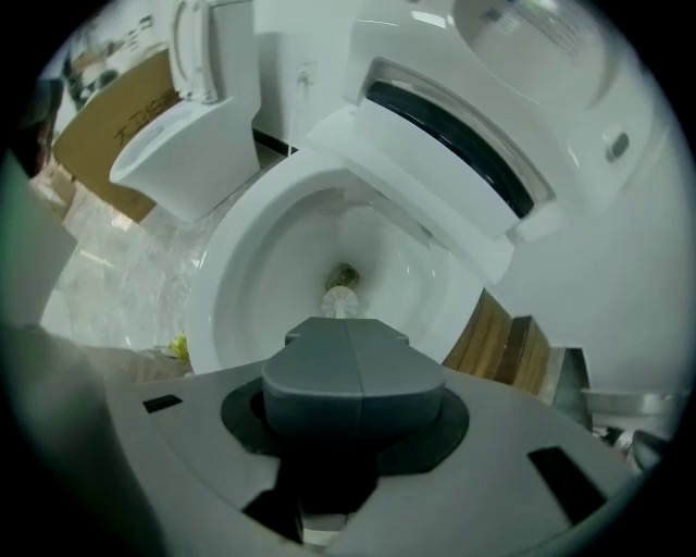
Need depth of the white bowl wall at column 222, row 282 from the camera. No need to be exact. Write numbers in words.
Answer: seventeen centimetres
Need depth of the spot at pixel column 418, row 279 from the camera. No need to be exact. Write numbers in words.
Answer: thirty-three centimetres
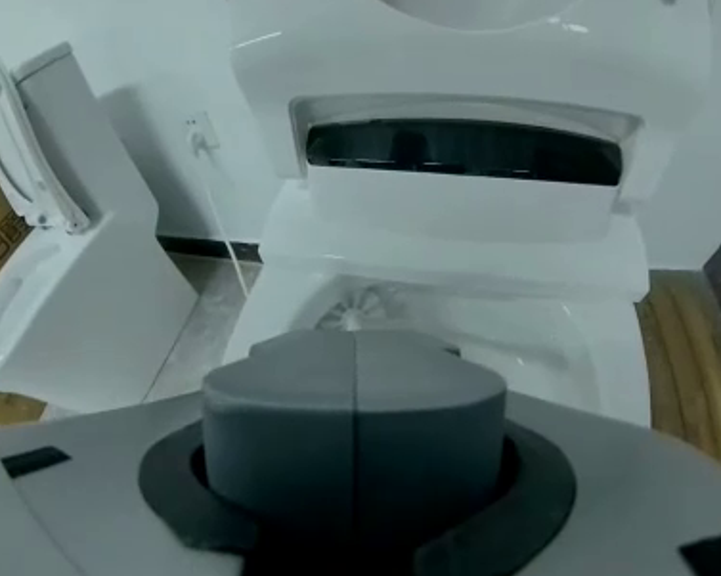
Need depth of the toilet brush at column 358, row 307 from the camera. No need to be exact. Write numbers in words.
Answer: thirty-nine centimetres
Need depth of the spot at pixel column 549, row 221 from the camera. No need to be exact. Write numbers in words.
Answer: twenty-three centimetres
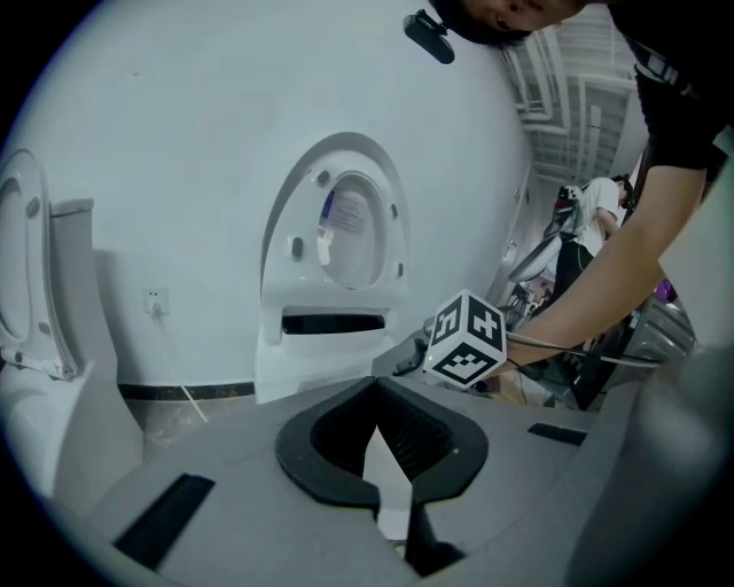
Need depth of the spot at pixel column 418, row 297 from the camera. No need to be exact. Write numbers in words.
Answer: one hundred two centimetres
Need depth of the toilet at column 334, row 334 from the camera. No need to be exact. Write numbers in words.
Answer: forty-one centimetres
